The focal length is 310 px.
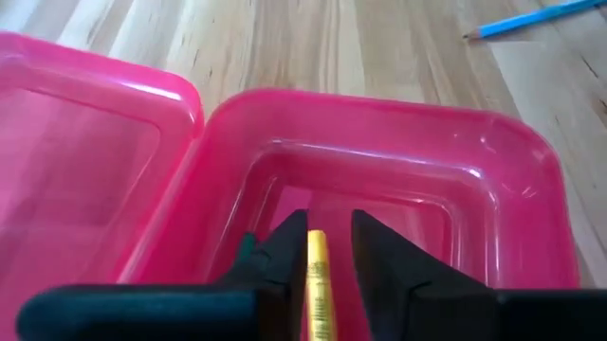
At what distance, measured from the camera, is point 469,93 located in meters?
0.185

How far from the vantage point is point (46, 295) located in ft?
0.112

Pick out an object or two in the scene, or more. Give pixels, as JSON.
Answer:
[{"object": "yellow pencil", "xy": [317, 284]}]

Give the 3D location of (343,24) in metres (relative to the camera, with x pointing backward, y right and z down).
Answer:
(-0.222, 0.028, -0.108)

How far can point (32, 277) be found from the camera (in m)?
0.137

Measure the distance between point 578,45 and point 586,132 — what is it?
75mm

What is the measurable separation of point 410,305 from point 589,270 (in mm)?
125

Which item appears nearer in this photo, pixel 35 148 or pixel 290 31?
pixel 35 148

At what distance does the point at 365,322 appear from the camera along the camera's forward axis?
0.410ft

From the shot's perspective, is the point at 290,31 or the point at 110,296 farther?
the point at 290,31

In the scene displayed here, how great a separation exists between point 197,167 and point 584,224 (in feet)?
0.608

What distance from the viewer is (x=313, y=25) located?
8.74 inches

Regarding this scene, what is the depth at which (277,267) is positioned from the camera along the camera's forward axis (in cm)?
6.5

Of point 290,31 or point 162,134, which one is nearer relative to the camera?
point 162,134

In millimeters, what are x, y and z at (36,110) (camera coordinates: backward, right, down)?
(-185, -164, -38)

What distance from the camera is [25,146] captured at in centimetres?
17.3

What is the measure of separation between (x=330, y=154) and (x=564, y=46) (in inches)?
7.10

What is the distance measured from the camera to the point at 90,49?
0.216 m
